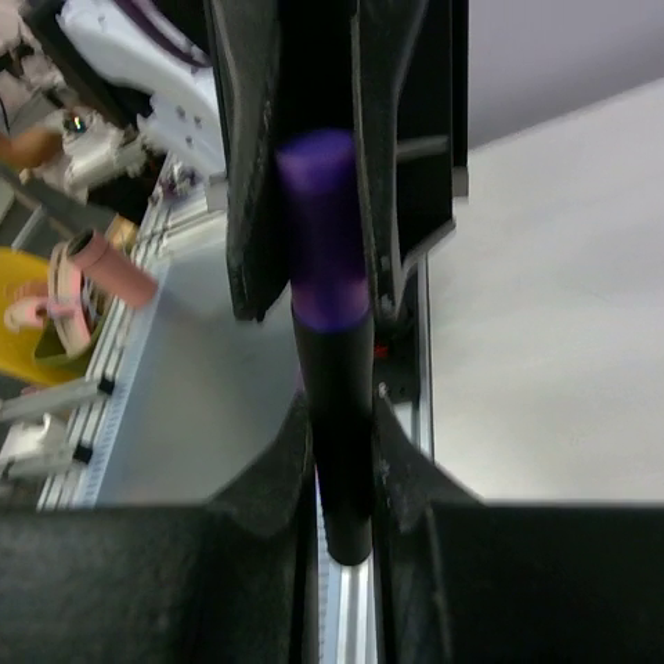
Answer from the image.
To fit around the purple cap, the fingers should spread 1.2 centimeters.
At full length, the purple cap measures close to 3.4 centimeters.
